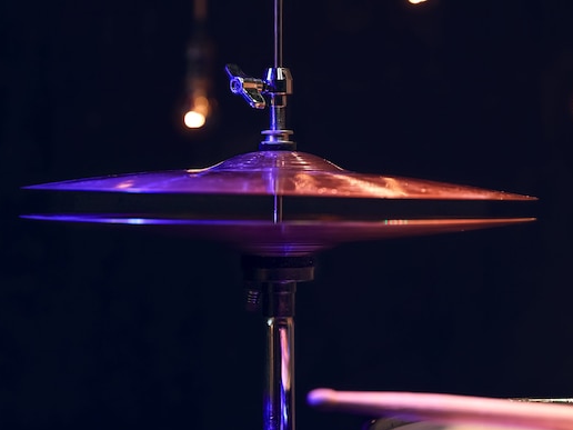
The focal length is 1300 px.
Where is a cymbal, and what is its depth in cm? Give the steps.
Location: (281, 231)
Opposite edges: (28, 218), (530, 218)
Span in the image = 530 - 28 = 502 px
Physical span ≈ 34.7 cm
Depth = focal length · physical span / span in the image = 1300 · 34.7 / 502 = 89.9 cm
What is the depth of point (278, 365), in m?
1.043
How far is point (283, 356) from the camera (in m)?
1.043
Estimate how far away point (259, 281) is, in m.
1.025
